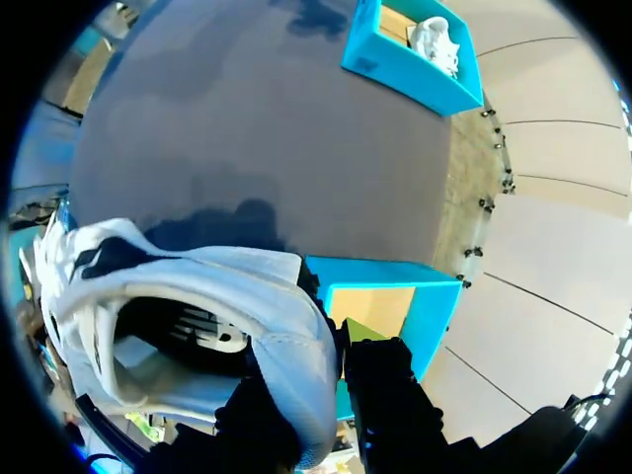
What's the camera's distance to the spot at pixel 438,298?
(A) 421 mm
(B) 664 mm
A
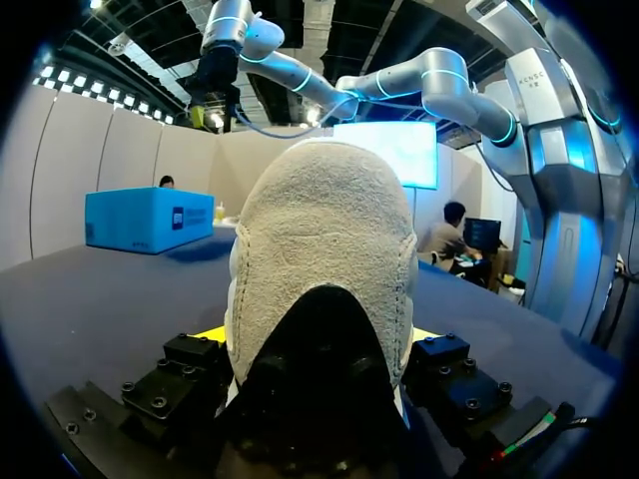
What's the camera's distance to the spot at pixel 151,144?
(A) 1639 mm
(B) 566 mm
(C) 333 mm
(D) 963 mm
A
